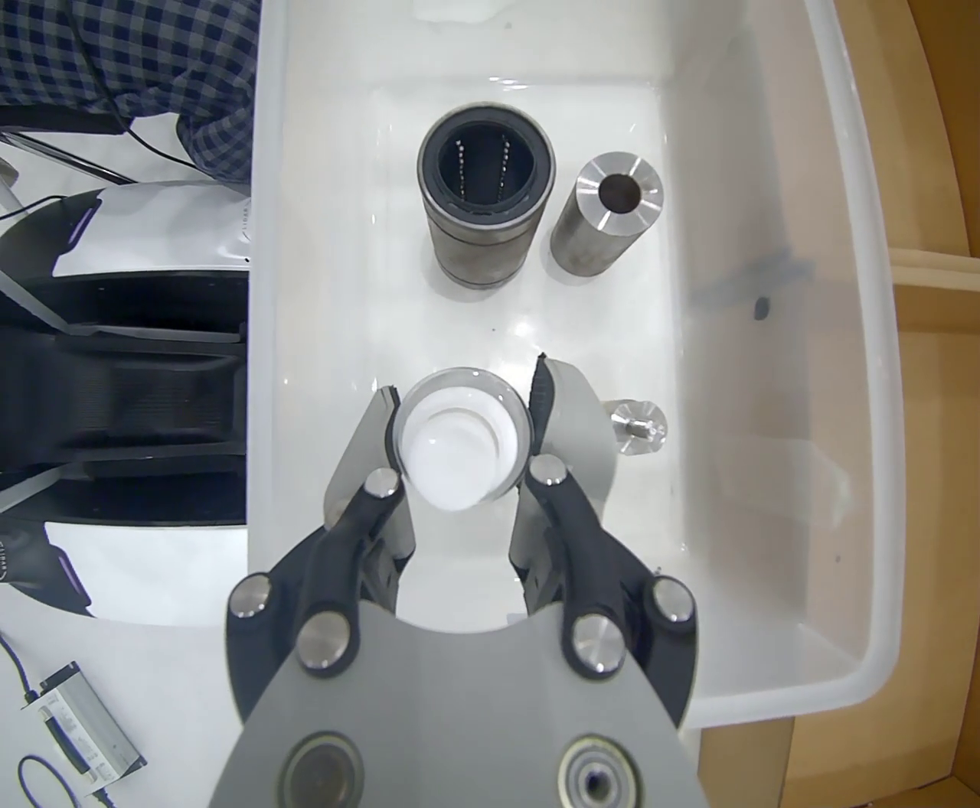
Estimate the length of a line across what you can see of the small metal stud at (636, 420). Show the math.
True size ≈ 2.4 cm
Opposite edges: (633, 399), (642, 455)
Apparent size = √((642 - 633)² + (455 - 399)²) = 57 px
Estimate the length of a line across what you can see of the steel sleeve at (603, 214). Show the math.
True size ≈ 3.5 cm
Opposite edges: (574, 185), (633, 243)
Apparent size = √((633 - 574)² + (243 - 185)²) = 83 px
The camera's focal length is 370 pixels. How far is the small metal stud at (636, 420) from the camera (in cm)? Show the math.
Depth = focal length × true size / apparent size = 370 × 2.4 / 57 = 15.6 cm
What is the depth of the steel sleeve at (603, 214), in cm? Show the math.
Depth = focal length × true size / apparent size = 370 × 3.5 / 83 = 15.6 cm
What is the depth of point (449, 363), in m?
0.199
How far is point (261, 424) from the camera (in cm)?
9.8
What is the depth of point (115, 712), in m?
0.648
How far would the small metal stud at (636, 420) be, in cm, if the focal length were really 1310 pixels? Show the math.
Depth = focal length × true size / apparent size = 1310 × 2.4 / 57 = 55.2 cm
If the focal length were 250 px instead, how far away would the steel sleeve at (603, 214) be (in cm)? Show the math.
Depth = focal length × true size / apparent size = 250 × 3.5 / 83 = 10.5 cm
